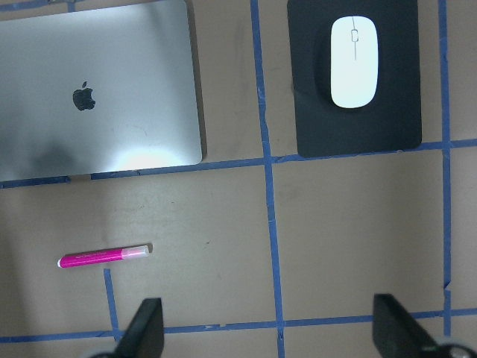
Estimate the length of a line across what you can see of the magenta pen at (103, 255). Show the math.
Physical size ≈ 13.8 cm
Edges: (57, 262), (148, 250)
Size in pixels = √((148 - 57)² + (262 - 250)²) = 92 px
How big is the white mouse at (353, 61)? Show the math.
Physical size ≈ 11.2 cm
Edges: (353, 107), (355, 16)
Size in pixels = √((355 - 353)² + (107 - 16)²) = 91 px
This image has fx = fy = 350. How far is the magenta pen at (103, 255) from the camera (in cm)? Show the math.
Distance = focal length × physical size / size in pixels = 350 × 13.8 / 92 = 52.5 cm
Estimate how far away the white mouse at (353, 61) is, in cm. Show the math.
Distance = focal length × physical size / size in pixels = 350 × 11.2 / 91 = 43.1 cm
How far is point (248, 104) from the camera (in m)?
0.468
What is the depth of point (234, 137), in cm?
47.5
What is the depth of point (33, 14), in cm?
46.6
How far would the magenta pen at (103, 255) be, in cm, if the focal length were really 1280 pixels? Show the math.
Distance = focal length × physical size / size in pixels = 1280 × 13.8 / 92 = 192.0 cm
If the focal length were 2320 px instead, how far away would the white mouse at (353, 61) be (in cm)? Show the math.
Distance = focal length × physical size / size in pixels = 2320 × 11.2 / 91 = 285.5 cm
